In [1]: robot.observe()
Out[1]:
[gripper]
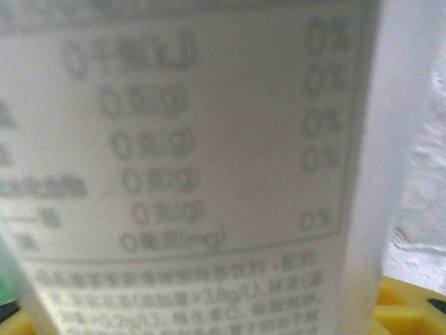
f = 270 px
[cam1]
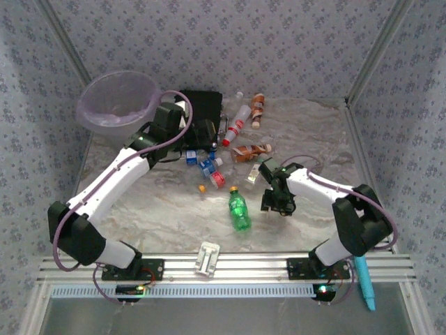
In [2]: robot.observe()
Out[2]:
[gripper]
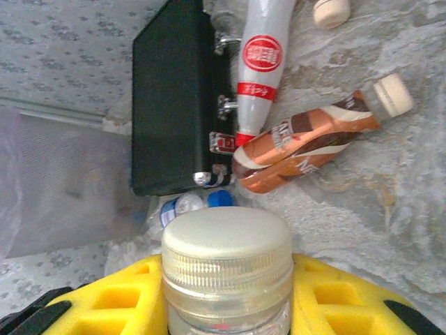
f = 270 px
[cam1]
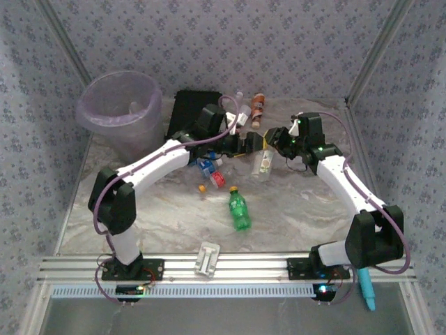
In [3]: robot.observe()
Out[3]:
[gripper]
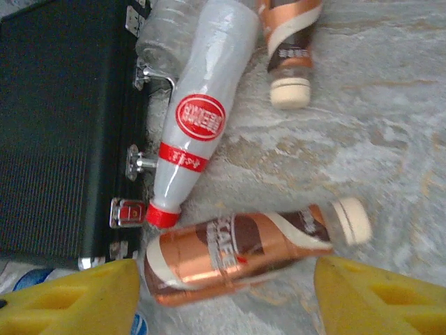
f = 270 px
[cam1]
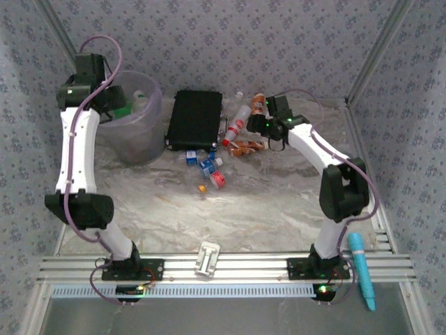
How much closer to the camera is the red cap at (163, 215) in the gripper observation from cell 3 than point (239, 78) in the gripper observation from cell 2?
2.6 inches
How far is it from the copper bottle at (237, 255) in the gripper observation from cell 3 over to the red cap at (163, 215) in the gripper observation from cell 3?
3.6 inches
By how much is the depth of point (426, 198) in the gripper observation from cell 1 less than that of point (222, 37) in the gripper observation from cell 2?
10.6 inches
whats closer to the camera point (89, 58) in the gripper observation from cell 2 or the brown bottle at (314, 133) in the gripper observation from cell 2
the brown bottle at (314, 133) in the gripper observation from cell 2
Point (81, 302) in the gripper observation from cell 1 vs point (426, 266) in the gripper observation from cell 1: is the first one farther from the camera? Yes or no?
no
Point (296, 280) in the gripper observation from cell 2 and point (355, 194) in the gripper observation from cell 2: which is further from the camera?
point (355, 194) in the gripper observation from cell 2
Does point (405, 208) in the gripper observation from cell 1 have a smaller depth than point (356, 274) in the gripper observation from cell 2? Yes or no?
yes
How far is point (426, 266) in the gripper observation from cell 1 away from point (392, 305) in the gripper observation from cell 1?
2.9 inches
